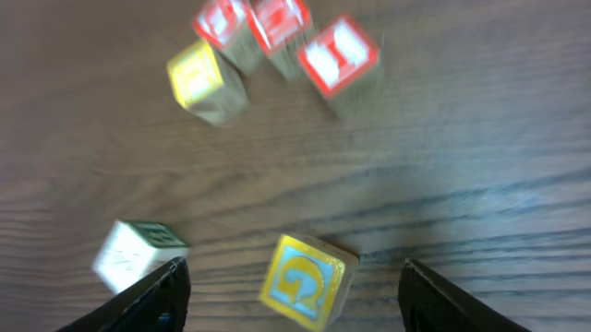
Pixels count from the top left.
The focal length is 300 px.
true width of the yellow wooden cube at <206, 82> (centimeters): 4
nearer item, the wooden block at <308, 280> vs the yellow wooden cube at <206, 82>: wooden block
